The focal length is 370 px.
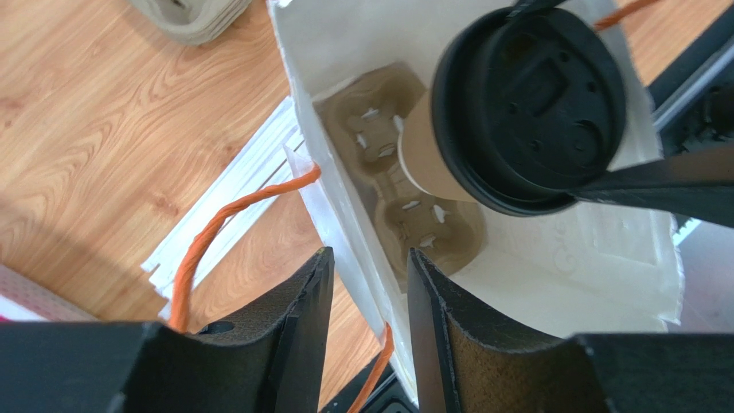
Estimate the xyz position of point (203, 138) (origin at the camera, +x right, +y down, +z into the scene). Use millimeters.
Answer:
(-181, -77, 397)

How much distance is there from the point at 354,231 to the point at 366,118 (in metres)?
0.212

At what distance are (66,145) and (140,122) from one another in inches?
3.12

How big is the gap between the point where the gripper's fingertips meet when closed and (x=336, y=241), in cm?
2.2

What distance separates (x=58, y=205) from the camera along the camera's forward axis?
389 mm

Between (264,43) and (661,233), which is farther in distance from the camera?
(264,43)

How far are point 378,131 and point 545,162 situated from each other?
233 mm

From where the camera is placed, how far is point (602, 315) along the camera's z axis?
217mm

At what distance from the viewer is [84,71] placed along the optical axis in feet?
1.253

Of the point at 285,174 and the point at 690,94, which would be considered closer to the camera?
the point at 285,174

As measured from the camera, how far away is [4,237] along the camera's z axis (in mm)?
386

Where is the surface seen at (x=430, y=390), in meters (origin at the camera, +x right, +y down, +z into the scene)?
(0.014, 0.042, 0.086)

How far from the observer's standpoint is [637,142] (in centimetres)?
16.3

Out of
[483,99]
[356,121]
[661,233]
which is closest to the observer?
[483,99]

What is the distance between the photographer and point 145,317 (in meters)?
0.404

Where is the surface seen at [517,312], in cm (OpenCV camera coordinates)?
(10.7, 7.5, 27.2)

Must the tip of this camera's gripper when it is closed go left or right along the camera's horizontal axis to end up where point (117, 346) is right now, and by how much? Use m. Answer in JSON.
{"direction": "left", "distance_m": 0.021}

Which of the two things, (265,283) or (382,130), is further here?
(265,283)

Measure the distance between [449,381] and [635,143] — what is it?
0.503 ft

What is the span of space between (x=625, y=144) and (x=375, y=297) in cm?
13.2

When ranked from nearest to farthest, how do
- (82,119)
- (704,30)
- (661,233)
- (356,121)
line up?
(661,233)
(356,121)
(82,119)
(704,30)

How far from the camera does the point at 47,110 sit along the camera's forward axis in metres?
0.381

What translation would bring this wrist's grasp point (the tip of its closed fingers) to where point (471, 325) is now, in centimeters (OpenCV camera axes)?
(2.1, 0.4, -7.4)

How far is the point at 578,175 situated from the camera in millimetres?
147

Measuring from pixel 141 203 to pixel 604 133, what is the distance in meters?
0.421

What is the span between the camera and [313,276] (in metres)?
0.108

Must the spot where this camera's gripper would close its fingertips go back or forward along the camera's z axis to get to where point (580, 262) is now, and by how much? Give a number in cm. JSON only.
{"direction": "forward", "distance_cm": 9.3}
